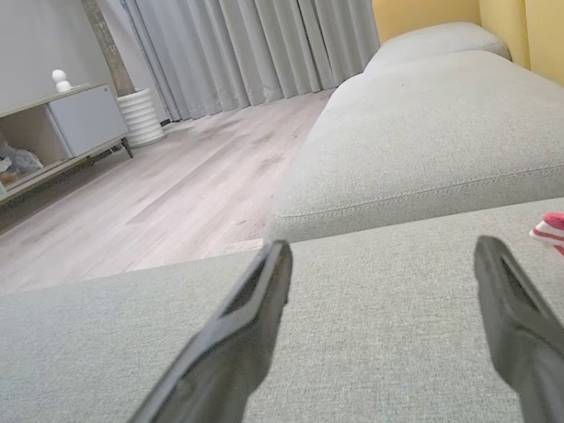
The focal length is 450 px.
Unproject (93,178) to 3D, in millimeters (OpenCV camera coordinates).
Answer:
(-1069, -188, 2894)

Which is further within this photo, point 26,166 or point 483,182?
point 26,166

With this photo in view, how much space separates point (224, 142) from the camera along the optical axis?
286.0cm

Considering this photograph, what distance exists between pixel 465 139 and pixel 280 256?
58.3 centimetres

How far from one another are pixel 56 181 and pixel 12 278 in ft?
4.918

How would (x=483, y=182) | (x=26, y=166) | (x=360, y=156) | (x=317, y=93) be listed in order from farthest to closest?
1. (x=317, y=93)
2. (x=26, y=166)
3. (x=360, y=156)
4. (x=483, y=182)

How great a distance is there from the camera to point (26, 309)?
508 mm

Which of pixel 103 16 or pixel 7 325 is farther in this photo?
pixel 103 16

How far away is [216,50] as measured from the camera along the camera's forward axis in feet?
12.599

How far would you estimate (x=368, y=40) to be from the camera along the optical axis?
11.359ft

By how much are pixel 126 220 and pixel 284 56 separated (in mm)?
2229

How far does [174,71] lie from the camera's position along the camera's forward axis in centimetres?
401.3

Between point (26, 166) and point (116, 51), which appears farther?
point (116, 51)

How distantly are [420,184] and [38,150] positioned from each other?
267.0cm

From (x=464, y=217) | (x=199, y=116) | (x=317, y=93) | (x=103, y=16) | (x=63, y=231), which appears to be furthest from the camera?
(x=199, y=116)

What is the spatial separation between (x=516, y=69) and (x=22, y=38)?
293.6cm

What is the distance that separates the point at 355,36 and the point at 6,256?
2675 millimetres

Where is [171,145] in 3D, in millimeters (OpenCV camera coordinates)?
(-706, -433, 3199)

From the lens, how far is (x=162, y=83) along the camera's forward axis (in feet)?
13.395

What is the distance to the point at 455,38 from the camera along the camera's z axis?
1.815m

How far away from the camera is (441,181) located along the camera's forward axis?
0.566 meters

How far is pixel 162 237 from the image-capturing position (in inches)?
66.24

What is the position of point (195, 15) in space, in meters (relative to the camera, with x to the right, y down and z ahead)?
(-0.659, -1.541, 3.766)
